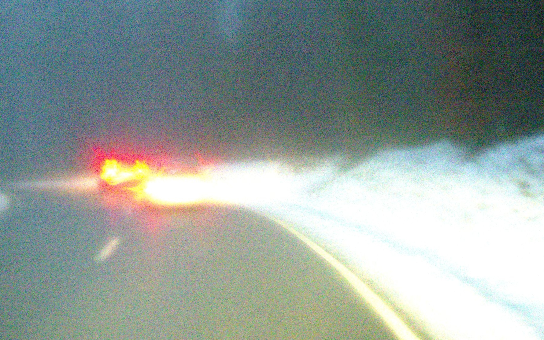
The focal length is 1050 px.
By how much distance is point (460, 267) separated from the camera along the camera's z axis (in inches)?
510

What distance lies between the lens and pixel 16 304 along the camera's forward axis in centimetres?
1035

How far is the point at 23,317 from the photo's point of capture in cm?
968

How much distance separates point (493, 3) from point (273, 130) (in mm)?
25714

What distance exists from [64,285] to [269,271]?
2.55 meters

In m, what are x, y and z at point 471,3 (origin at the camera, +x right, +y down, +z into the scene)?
(4.52, -3.73, 23.63)

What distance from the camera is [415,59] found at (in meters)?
35.4

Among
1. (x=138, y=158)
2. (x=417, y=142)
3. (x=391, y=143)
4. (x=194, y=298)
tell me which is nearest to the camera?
(x=194, y=298)

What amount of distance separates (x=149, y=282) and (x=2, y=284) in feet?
5.56

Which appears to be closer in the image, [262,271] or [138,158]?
[262,271]

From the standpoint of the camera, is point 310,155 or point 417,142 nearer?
point 417,142

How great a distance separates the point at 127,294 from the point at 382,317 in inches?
108

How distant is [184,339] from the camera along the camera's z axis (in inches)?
326

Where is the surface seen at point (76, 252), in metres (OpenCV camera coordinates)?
(-3.01, 1.25, 16.16)

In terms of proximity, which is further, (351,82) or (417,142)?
(351,82)

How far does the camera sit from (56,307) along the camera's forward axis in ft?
33.9

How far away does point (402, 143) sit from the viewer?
3130cm

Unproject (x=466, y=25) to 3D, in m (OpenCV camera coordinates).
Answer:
(4.28, -3.17, 23.06)

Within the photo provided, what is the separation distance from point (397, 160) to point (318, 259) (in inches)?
613

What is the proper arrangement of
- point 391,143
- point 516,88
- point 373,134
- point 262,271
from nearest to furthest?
point 262,271, point 516,88, point 391,143, point 373,134

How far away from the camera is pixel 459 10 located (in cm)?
2323

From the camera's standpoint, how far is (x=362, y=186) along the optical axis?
29152mm

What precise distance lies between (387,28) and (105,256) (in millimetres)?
22468
